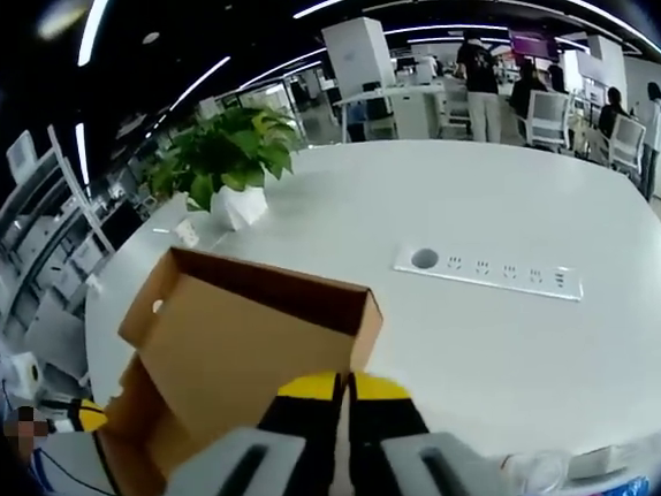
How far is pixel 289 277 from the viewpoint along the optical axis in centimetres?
15.3

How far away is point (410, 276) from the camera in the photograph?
321 millimetres

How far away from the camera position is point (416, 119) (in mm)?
2452

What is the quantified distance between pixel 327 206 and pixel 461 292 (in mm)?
349

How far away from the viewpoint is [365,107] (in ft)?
11.79

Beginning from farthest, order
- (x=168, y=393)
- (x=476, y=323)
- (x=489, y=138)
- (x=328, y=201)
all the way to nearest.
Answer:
1. (x=489, y=138)
2. (x=328, y=201)
3. (x=476, y=323)
4. (x=168, y=393)

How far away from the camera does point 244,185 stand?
48.1cm

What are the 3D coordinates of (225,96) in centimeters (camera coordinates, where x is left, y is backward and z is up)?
(278.3, -500.7, 398.1)

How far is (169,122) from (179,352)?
22.271ft

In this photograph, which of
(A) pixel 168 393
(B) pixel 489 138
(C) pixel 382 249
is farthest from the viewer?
(B) pixel 489 138

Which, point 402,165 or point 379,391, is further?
point 402,165

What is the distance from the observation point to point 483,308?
0.24 m

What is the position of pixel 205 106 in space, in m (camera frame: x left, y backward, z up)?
(3.244, -4.879, 3.665)

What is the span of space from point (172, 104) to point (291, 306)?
6.49 metres

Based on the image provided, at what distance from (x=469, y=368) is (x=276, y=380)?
19.3 cm

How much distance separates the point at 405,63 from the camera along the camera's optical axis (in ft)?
13.09

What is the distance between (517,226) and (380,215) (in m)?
0.26

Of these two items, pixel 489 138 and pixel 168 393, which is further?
pixel 489 138

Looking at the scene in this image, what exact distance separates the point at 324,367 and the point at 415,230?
0.31 meters

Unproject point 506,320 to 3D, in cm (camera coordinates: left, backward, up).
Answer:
(-20.4, -22.1, -8.3)

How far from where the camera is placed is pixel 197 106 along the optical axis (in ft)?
15.69

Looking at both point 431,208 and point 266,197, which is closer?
point 431,208

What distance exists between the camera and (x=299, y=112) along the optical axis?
5271mm
